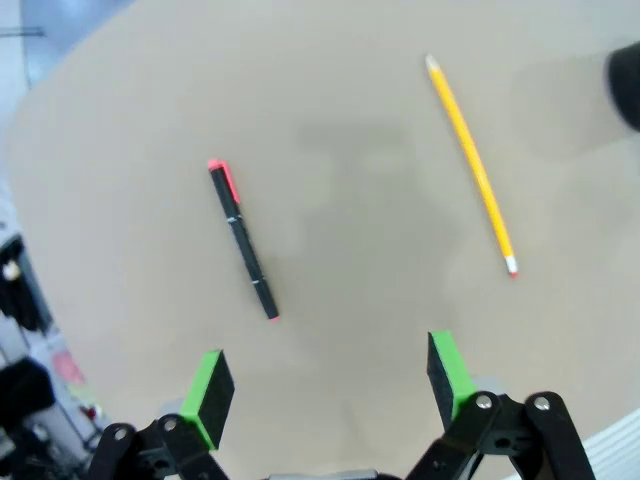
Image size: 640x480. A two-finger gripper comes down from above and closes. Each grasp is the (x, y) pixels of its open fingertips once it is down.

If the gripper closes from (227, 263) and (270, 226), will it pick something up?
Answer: Yes

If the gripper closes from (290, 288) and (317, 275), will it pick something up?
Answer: No

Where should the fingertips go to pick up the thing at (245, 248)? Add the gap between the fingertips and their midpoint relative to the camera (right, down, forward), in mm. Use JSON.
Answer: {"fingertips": [[228, 246], [262, 232]], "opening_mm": 31, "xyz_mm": [-61, -6, 283]}

